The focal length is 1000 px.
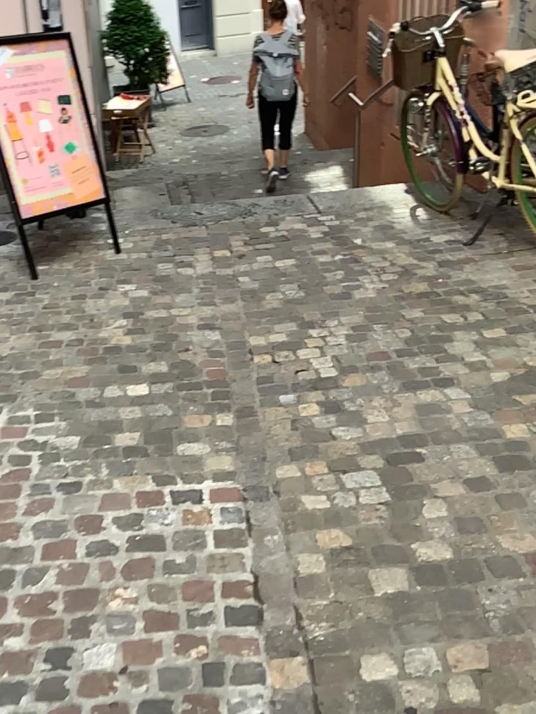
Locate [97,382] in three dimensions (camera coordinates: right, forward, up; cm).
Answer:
(-63, 368, -10)

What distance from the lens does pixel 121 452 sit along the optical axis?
3192 millimetres

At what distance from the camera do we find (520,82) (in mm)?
4663

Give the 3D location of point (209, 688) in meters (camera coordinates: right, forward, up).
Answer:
(-0.13, 2.20, -0.72)

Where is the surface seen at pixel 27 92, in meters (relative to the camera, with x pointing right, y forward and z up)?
(-1.18, 4.80, 1.30)

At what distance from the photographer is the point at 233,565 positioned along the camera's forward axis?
2.64 m

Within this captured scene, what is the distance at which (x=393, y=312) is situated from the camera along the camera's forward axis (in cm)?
425

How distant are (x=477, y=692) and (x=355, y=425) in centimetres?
128

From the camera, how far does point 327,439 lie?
10.6 feet

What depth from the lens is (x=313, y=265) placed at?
489cm

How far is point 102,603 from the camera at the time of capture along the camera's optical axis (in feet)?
8.17

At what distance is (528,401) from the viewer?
134 inches

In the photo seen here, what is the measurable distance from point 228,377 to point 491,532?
1305mm

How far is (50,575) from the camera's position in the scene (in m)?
2.59
